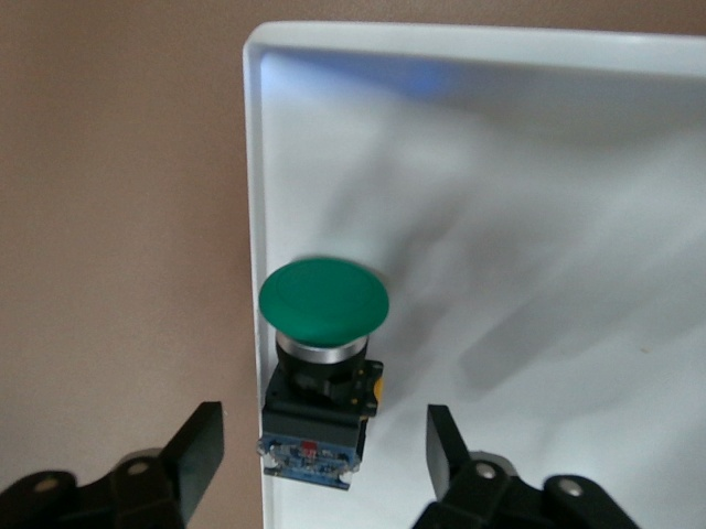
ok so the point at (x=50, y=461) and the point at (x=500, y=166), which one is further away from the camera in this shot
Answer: point at (x=50, y=461)
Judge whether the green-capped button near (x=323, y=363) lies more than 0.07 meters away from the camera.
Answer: yep
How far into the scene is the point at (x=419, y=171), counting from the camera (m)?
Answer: 0.168
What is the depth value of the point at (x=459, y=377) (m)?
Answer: 0.206
